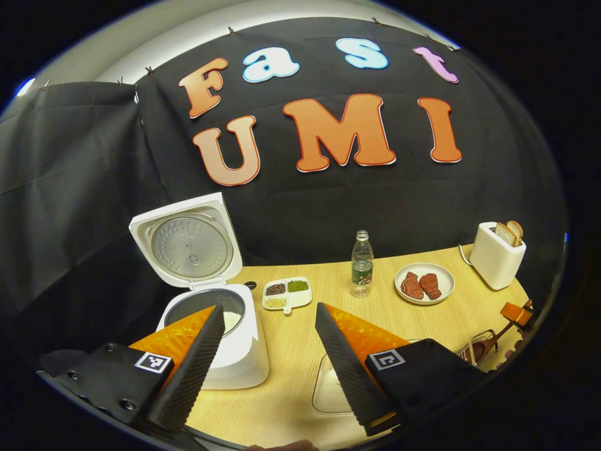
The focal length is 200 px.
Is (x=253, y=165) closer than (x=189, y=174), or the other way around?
(x=253, y=165)

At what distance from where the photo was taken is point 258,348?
0.927 feet

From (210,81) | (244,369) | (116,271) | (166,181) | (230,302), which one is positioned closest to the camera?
(244,369)

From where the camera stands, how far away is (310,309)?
532 mm

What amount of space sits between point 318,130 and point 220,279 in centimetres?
63.1

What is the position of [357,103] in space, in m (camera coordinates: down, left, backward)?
(-0.480, -0.225, -0.565)

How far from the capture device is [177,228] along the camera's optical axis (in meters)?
0.38

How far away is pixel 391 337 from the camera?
0.09 m

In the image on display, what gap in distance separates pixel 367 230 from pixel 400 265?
0.669 ft

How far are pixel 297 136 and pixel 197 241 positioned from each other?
0.54 metres

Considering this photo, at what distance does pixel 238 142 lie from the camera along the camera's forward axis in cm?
72.8

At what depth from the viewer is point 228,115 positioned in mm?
681

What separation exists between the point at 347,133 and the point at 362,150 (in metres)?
0.08

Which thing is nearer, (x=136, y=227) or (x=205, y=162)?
(x=136, y=227)

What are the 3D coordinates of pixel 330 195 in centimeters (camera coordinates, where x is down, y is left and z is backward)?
(-12.5, -11.4, -73.8)

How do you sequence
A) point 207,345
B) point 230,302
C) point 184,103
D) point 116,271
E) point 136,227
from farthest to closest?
point 184,103, point 116,271, point 230,302, point 136,227, point 207,345

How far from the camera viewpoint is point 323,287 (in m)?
0.63

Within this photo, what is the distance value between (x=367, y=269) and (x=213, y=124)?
0.86 meters

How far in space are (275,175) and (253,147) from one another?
0.16m

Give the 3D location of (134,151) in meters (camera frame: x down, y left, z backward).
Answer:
(-0.459, 0.838, -0.705)

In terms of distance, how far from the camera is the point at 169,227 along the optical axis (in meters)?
0.38

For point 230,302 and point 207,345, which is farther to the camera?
point 230,302

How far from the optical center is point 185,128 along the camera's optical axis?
0.75m
